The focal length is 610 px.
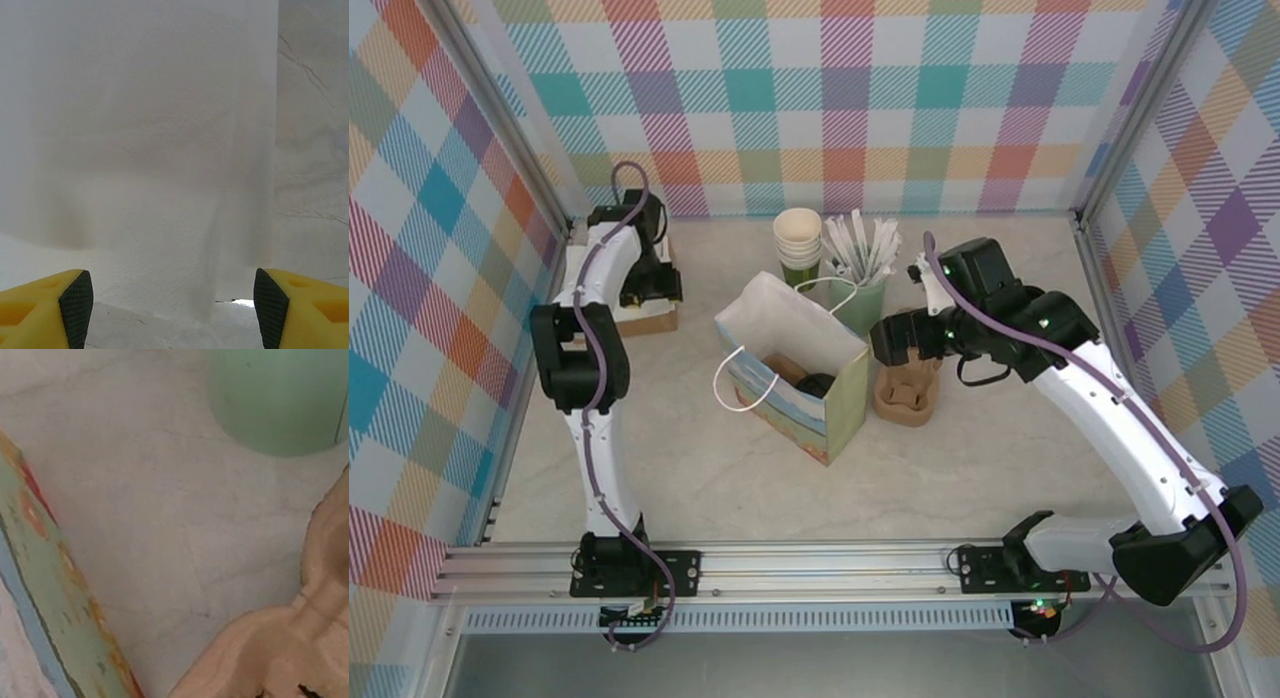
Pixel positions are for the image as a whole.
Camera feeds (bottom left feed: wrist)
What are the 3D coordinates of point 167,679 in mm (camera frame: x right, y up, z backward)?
(-4, -94, -361)

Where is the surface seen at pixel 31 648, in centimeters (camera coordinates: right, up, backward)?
(-5.2, -4.5, -21.5)

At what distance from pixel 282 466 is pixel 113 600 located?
0.13 m

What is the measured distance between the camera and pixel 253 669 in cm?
28.9

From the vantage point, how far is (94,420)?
1.380 feet

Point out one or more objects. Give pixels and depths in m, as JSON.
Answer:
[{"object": "mint-green cup", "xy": [301, 352], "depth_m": 0.283}]

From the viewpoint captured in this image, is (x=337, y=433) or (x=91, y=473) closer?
(x=337, y=433)

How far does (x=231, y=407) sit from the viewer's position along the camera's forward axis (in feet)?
1.19

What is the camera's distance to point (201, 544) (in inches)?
15.08

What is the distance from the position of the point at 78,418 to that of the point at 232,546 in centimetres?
14.0

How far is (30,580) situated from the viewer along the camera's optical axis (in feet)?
0.85

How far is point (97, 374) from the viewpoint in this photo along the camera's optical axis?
0.43m

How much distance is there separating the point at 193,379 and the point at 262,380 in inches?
4.39

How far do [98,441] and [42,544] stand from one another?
114 millimetres

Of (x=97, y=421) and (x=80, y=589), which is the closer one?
(x=80, y=589)

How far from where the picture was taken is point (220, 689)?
0.27 m

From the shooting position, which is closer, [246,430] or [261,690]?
[261,690]

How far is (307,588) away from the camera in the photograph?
0.28 m
